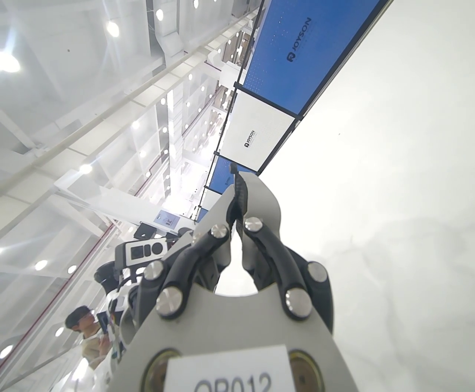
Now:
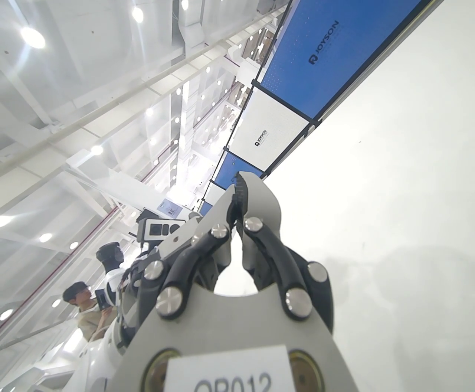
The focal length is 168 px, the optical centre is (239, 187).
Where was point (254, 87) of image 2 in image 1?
[237, 90]
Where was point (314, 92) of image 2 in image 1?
[296, 88]
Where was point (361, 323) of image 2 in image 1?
[356, 321]
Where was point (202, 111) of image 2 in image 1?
[189, 119]
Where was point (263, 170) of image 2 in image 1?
[256, 170]
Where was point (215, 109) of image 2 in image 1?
[202, 115]
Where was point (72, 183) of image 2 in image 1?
[63, 206]
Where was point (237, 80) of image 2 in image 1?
[220, 84]
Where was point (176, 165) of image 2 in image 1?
[169, 175]
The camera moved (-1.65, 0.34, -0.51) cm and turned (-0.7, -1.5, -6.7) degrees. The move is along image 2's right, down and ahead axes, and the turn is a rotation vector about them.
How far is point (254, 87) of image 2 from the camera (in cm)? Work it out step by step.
In image 1: (237, 90)
Lens distortion: small
With the camera's turn undone = (237, 90) rotated by (0.7, 1.5, 6.7) degrees = (253, 88)
Disparity in x = 253 - 254 = -1 px, too small to triangulate
Estimated depth ≈ 232.8 cm
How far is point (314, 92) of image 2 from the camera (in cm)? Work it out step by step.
In image 1: (296, 88)
Lens distortion: small
With the camera's turn undone = (296, 88) rotated by (0.7, 1.5, 6.7) degrees = (313, 92)
Disparity in x = 313 - 314 = -1 px, too small to triangulate
Estimated depth ≈ 215.8 cm
